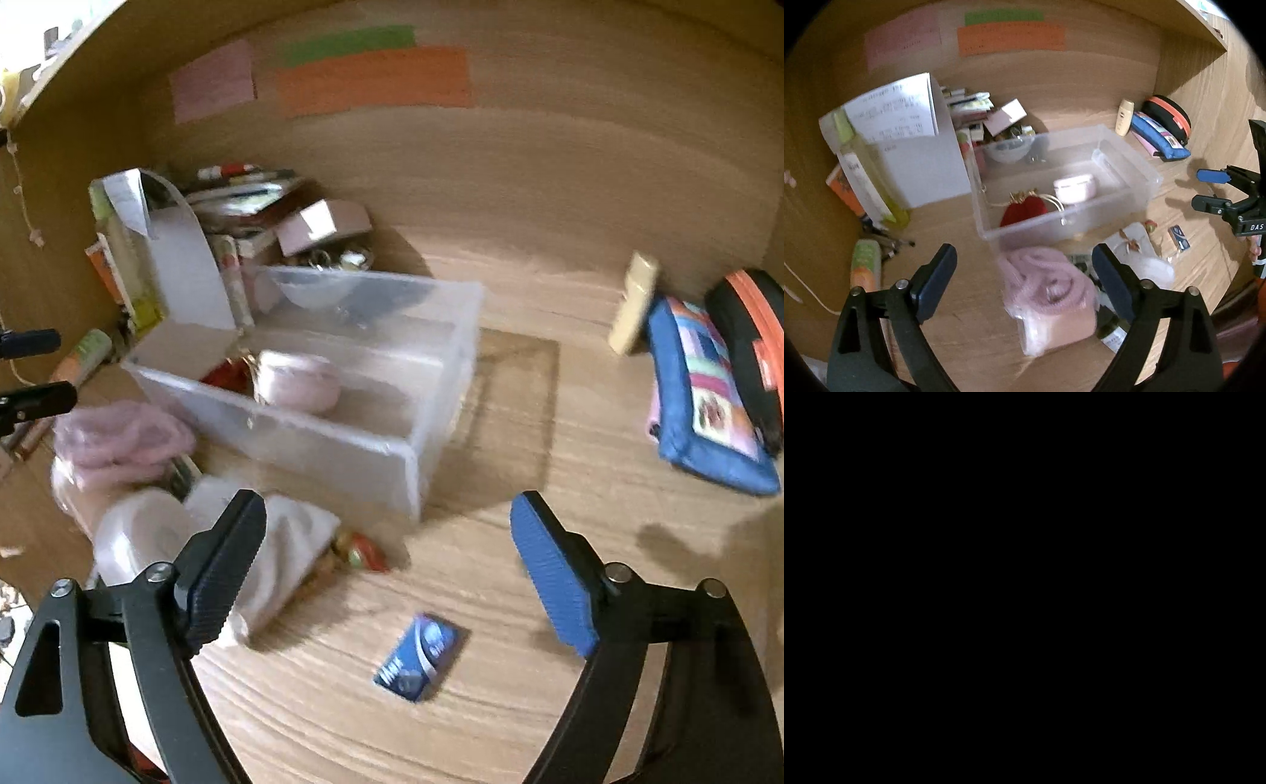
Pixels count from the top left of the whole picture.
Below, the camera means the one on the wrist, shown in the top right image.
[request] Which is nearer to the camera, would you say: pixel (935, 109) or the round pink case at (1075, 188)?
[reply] pixel (935, 109)
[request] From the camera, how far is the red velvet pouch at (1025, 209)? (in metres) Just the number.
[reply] 0.251
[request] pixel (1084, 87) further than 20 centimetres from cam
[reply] Yep
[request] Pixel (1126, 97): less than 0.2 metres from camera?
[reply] Nope
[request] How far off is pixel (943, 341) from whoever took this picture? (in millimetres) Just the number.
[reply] 150
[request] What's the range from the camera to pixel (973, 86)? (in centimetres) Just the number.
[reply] 29.6
